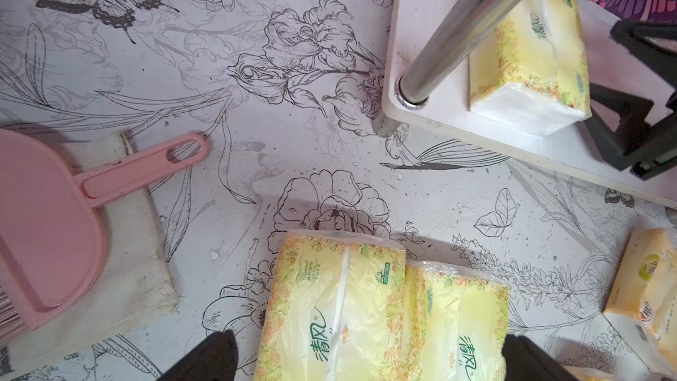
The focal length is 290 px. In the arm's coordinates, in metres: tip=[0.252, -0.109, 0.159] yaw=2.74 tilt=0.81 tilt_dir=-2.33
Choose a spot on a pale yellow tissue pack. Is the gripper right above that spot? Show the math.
Pale yellow tissue pack: pixel (529, 60)
Going straight down, the gripper lands at: (316, 312)
Gap right in the image ≈ 0.136 m
Gap up in the image ≈ 0.165 m
Image right, in the arm's axes = (cos(yaw), sin(yaw)) = (cos(2.74), sin(2.74)) = (-0.920, 0.391)
Image up, in the arm's axes = (-sin(yaw), cos(yaw)) = (-0.391, -0.920)
Move = gap right × image right + gap up × image up = 0.136 × (-0.920, 0.391) + 0.165 × (-0.391, -0.920) = (-0.190, -0.099) m
New position = tip + move = (0.252, -0.109) + (-0.190, -0.099) = (0.062, -0.208) m
Distance to move = √((-0.190)² + (-0.099)²) = 0.214 m
Lined up (within 0.02 m)? 0.214 ≥ 0.02, so no
